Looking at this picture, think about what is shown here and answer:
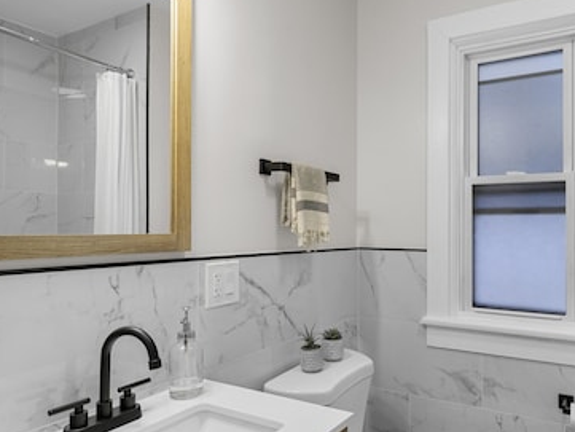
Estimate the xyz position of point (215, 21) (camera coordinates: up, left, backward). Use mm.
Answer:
(580, 200, -1491)

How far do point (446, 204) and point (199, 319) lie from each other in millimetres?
1083

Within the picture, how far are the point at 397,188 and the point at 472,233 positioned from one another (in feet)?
1.24

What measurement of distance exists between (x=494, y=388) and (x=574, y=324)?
0.39 meters

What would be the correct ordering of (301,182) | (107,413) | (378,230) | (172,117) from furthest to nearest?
(378,230) → (301,182) → (172,117) → (107,413)

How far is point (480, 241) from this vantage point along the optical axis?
1878mm

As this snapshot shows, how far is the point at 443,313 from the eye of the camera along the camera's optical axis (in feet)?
6.06

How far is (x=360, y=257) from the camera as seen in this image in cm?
209

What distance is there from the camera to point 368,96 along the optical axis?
6.93 ft

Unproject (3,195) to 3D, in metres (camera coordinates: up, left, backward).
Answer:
(0.04, 0.55, -1.03)

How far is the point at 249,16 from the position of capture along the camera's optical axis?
5.28 feet

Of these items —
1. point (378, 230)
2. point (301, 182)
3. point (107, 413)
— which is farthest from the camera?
point (378, 230)

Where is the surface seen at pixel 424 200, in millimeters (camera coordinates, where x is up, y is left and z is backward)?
(67, -591, -1922)

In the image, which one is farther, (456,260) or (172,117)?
(456,260)

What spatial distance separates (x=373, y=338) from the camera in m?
2.04

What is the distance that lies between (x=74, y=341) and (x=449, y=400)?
1423 mm

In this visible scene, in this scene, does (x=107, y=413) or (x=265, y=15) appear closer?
(x=107, y=413)

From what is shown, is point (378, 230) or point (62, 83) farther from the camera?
point (378, 230)

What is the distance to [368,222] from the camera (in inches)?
82.0

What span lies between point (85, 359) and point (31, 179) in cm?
41

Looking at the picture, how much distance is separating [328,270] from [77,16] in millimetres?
1176

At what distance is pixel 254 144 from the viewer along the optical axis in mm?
1590

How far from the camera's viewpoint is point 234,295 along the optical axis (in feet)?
4.86
